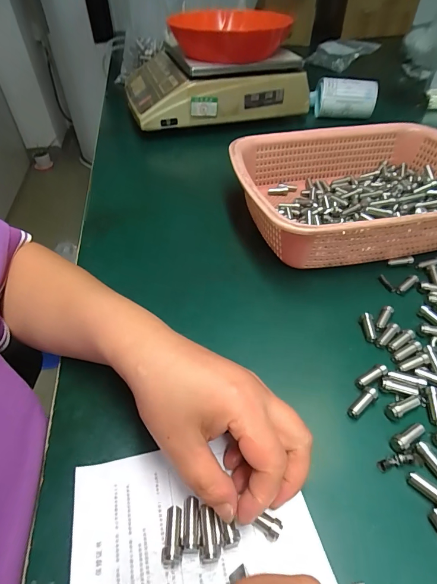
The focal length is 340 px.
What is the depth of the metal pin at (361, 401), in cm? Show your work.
Endpoints: (375, 388), (350, 417)
Actual size ≈ 2.9 cm
Apparent size = √((375 − 350)² + (417 − 388)²) = 38 px
Depth = focal length × actual size / apparent size = 340 × 2.9 / 38 = 25.9 cm
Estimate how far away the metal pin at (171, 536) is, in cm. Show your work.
Endpoints: (177, 506), (170, 567)
Actual size ≈ 3.5 cm
Apparent size = √((177 − 170)² + (567 − 506)²) = 61 px
Depth = focal length × actual size / apparent size = 340 × 3.5 / 61 = 19.5 cm
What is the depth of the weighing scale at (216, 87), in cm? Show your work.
Endpoints: (125, 91), (306, 72)
Actual size ≈ 36.9 cm
Apparent size = √((306 − 125)² + (91 − 72)²) = 182 px
Depth = focal length × actual size / apparent size = 340 × 36.9 / 182 = 68.9 cm
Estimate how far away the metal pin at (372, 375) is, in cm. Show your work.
Endpoints: (357, 386), (386, 366)
Actual size ≈ 2.8 cm
Apparent size = √((386 − 357)² + (386 − 366)²) = 35 px
Depth = focal length × actual size / apparent size = 340 × 2.8 / 35 = 27.2 cm
